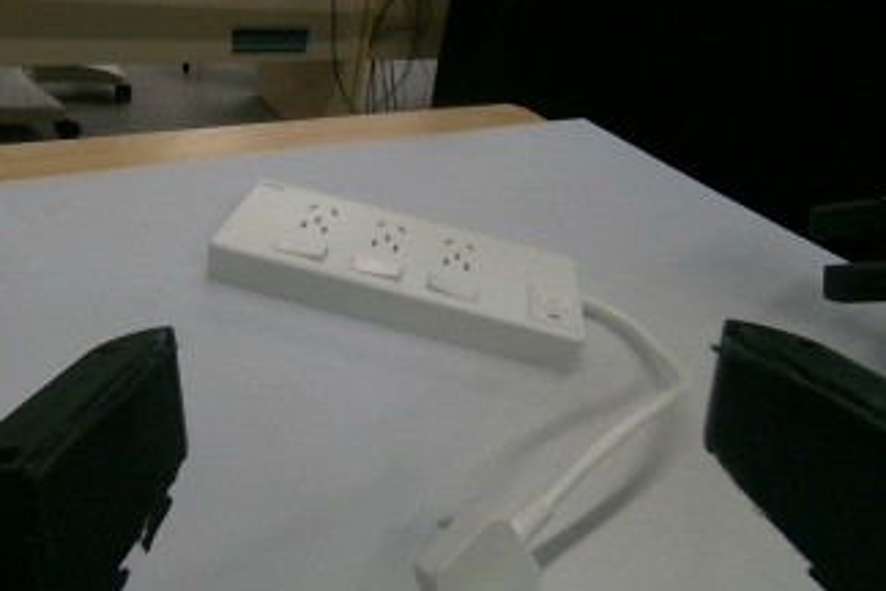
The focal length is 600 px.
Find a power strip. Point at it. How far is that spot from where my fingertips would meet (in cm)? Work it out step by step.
Where the fingertips would meet: at (433, 354), depth ≈ 11.4 cm
Power strip: at (307, 247), depth ≈ 33.5 cm
Forward = object depth - fingertip depth = 33.5 - 11.4 = 22.1 cm
Right of the fingertips ≈ -5.2 cm
Down from the fingertips ≈ -4.6 cm
Straight-line distance = √(forward² + right² + down²) = √(22.1² + (-5.2)² + (-4.6)²) = 23.2 cm
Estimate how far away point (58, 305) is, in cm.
30.1
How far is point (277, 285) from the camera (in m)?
0.333
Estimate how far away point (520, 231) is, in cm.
45.5
